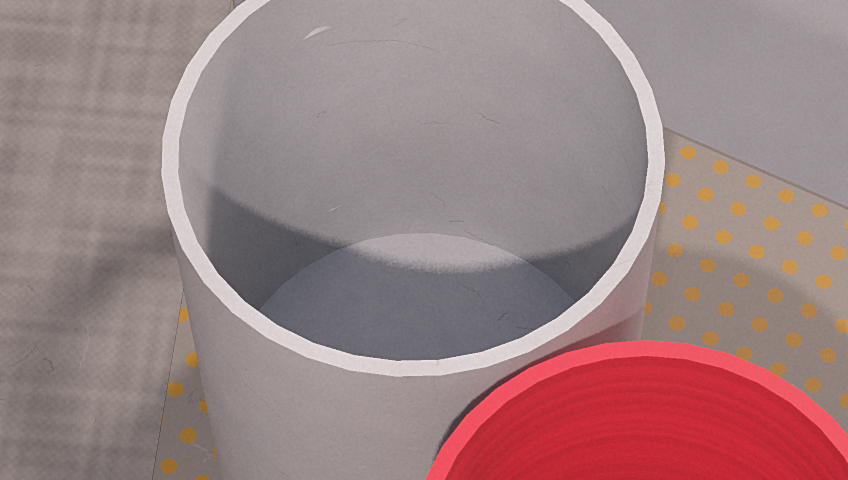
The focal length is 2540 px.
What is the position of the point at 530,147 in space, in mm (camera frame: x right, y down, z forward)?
(22, -19, 529)

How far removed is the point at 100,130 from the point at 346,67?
0.103 meters

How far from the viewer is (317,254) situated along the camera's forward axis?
570mm

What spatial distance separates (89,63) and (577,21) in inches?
6.53

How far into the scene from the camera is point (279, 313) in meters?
0.566

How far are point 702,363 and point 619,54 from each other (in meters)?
0.065

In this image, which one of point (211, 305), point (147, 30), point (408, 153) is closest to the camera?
point (211, 305)

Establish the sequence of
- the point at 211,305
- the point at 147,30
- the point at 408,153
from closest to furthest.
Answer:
the point at 211,305
the point at 408,153
the point at 147,30

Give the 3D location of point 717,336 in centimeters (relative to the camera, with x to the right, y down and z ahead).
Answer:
(6.5, 2.2, 56.7)

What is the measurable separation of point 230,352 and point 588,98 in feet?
0.289

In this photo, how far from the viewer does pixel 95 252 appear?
578 mm

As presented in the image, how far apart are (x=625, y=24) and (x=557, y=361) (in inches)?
40.71

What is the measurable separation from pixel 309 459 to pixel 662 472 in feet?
0.219

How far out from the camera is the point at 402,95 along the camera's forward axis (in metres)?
0.524

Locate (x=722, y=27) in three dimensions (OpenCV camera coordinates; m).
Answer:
(0.171, -0.122, 1.457)

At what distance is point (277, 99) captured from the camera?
50.7 centimetres

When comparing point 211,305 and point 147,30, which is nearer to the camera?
point 211,305

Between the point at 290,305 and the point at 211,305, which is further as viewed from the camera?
the point at 290,305

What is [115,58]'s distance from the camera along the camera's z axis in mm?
603

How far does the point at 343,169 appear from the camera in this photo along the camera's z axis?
1.786 ft

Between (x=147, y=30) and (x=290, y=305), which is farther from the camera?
(x=147, y=30)

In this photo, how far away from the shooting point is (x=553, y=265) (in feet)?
1.849

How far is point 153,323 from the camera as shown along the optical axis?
1.866ft
